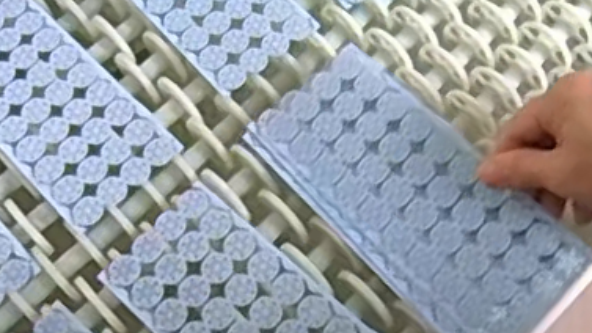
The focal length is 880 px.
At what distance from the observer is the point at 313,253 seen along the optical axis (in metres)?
0.531

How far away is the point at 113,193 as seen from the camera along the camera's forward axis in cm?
53.7

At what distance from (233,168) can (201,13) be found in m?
0.111

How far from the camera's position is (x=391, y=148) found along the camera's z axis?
520 mm

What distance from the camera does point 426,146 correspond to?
517 millimetres

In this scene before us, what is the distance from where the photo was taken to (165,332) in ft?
1.626

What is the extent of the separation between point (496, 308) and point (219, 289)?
0.511 ft

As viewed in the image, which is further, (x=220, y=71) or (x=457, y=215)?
(x=220, y=71)

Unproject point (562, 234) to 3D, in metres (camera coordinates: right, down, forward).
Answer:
(0.149, 0.038, 0.486)

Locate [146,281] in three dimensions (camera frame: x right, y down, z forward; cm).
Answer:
(-8.5, 6.5, 50.9)

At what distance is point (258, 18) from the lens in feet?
1.906

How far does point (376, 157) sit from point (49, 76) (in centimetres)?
22.0

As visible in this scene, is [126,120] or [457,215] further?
[126,120]

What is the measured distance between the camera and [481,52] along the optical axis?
1.888 feet

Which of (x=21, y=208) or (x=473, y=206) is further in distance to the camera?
(x=21, y=208)

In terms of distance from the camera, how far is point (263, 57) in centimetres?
57.1

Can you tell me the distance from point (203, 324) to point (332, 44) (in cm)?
21.0

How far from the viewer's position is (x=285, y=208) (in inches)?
20.81

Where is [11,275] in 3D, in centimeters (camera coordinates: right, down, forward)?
(-16.4, 6.3, 52.0)

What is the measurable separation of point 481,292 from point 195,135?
0.679ft

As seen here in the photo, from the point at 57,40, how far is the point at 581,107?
0.338 m
